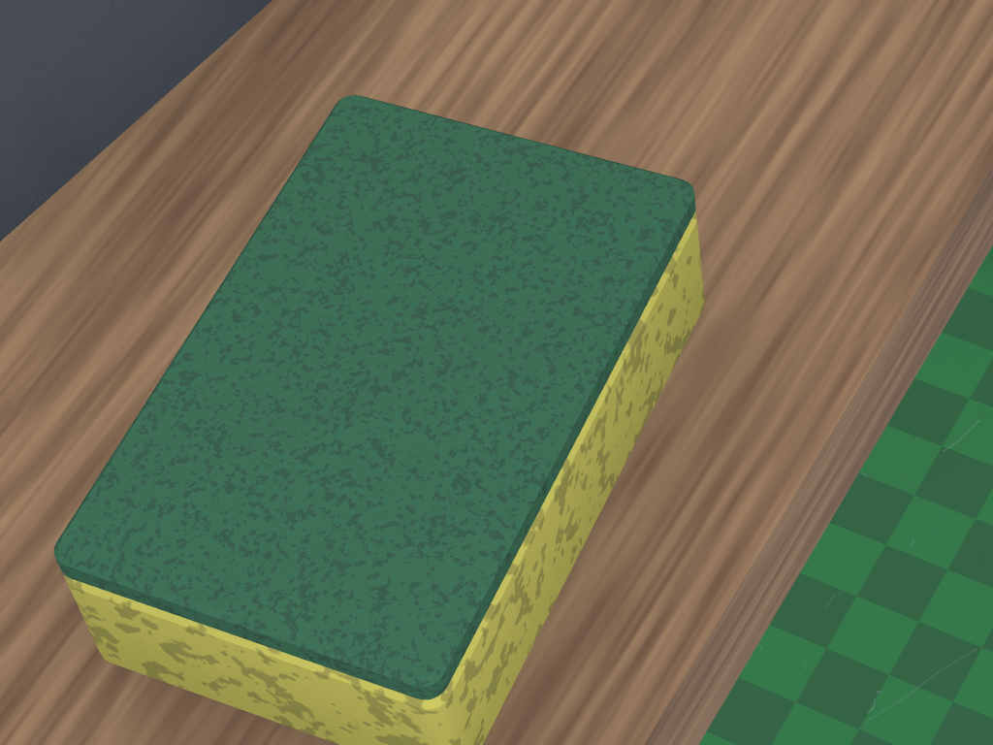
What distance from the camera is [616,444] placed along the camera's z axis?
0.457 m

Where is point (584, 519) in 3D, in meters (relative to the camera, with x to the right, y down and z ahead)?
(0.015, 0.025, 0.452)

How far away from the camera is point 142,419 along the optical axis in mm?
444

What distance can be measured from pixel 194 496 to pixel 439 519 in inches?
1.65

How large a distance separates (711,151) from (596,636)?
0.111 metres

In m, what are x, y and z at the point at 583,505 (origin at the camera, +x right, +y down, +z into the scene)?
(0.015, 0.023, 0.449)

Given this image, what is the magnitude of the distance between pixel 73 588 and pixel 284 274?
0.221 ft

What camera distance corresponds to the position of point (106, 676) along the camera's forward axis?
454 mm

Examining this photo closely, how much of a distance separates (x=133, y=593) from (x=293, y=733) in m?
0.039

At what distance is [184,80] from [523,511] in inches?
6.24

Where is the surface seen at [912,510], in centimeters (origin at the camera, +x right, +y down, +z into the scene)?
(24.3, 8.1, 152.4)

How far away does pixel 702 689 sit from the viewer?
45.3 centimetres

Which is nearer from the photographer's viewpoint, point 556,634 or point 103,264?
point 556,634

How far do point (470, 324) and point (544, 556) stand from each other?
0.042 metres

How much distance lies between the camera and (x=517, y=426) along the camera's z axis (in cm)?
43.3

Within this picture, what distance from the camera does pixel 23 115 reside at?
50.6cm

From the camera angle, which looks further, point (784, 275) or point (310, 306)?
point (784, 275)

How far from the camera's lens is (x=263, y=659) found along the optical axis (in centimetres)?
42.4

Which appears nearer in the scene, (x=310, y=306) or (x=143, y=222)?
(x=310, y=306)

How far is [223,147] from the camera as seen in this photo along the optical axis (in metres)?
0.526

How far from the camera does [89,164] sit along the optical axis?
1.733 feet
